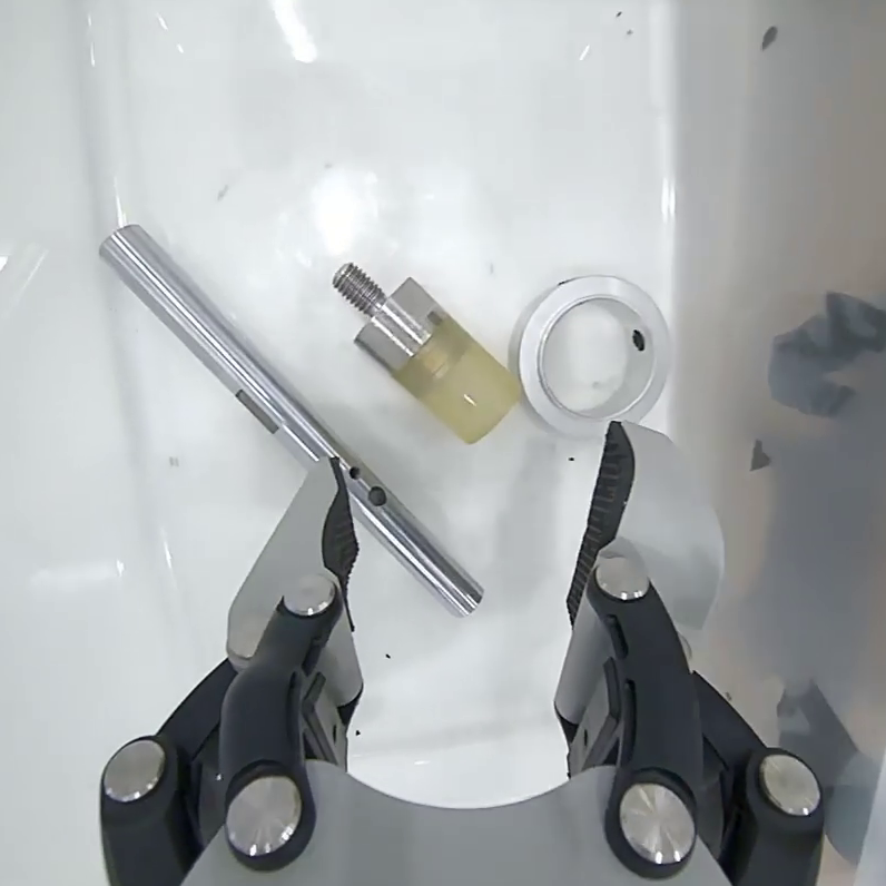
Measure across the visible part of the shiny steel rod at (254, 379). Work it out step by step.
True size ≈ 15.8 cm
Opposite edges: (112, 234), (476, 605)
Apparent size = √((476 - 112)² + (605 - 234)²) = 520 px
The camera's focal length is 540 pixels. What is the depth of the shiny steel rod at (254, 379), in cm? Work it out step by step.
Distance = focal length × true size / apparent size = 540 × 15.8 / 520 = 16.4 cm
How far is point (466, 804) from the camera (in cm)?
21.2
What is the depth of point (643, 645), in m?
0.079
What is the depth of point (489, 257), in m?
0.169
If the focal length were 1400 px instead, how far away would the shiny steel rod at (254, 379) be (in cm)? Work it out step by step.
Distance = focal length × true size / apparent size = 1400 × 15.8 / 520 = 42.5 cm
